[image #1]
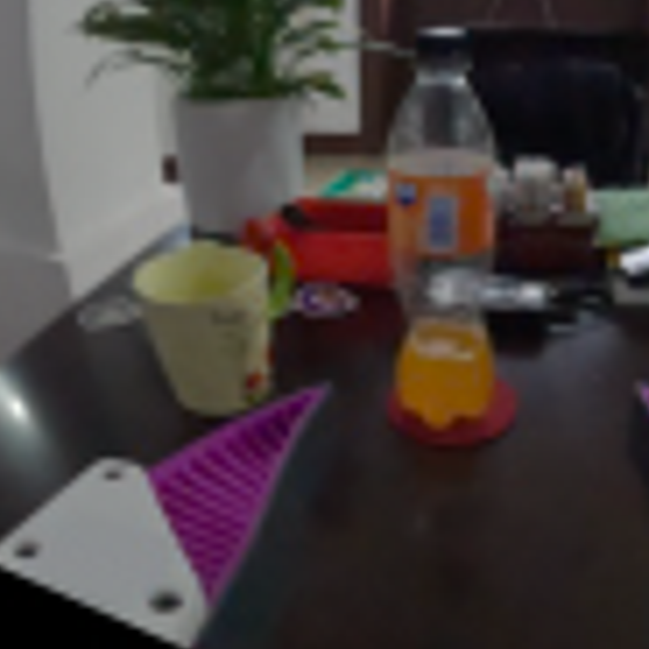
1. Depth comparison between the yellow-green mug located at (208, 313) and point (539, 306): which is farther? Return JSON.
{"answer": "point (539, 306)"}
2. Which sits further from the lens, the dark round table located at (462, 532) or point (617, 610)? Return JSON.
{"answer": "dark round table located at (462, 532)"}
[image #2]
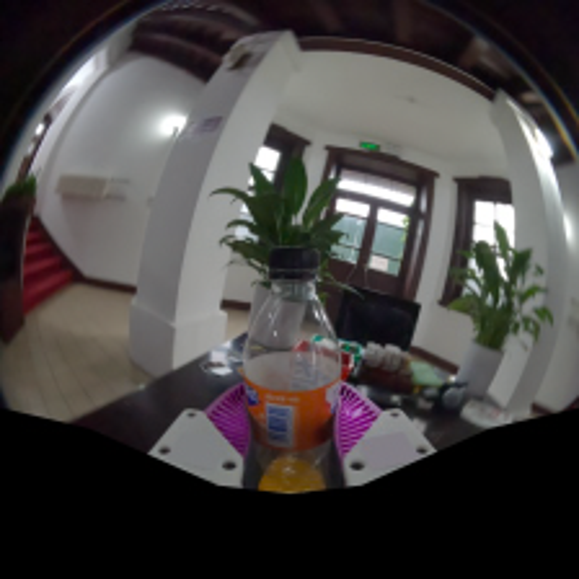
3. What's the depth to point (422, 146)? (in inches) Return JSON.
{"answer_in": 102.7}
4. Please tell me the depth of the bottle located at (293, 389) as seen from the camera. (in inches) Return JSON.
{"answer_in": 3.7}
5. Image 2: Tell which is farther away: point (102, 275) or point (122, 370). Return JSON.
{"answer": "point (102, 275)"}
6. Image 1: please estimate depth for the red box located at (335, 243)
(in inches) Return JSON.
{"answer_in": 22.3}
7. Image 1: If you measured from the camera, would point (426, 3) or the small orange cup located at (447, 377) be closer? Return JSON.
{"answer": "small orange cup located at (447, 377)"}
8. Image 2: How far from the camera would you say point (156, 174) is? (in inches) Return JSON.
{"answer_in": 95.0}
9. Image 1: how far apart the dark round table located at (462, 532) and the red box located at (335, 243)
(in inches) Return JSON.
{"answer_in": 12.4}
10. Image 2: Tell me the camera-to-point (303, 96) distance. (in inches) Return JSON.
{"answer_in": 93.6}
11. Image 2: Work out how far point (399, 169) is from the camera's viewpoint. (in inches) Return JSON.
{"answer_in": 119.2}
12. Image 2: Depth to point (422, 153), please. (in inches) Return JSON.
{"answer_in": 110.4}
